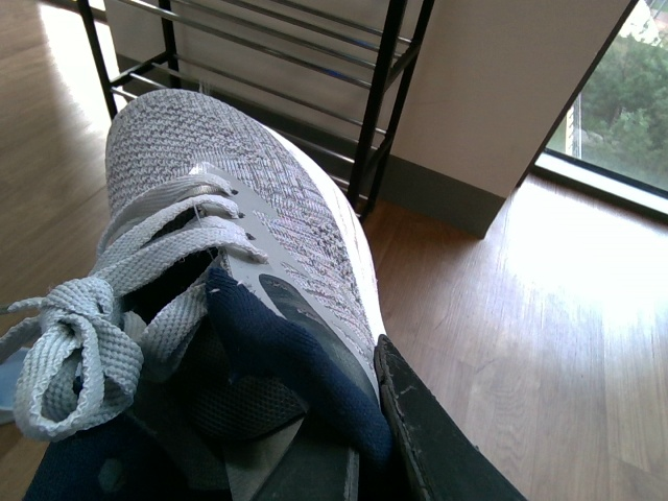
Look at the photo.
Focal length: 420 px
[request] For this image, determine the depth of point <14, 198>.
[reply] I'd say 815 millimetres.
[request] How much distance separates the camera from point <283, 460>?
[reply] 61 millimetres or so.
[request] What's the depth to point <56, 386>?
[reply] About 72 millimetres.
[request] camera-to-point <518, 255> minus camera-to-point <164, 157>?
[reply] 727 millimetres farther.
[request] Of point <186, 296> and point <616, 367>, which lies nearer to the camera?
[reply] Point <186, 296> is closer.
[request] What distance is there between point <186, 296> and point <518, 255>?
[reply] Around 902 millimetres, point to point.
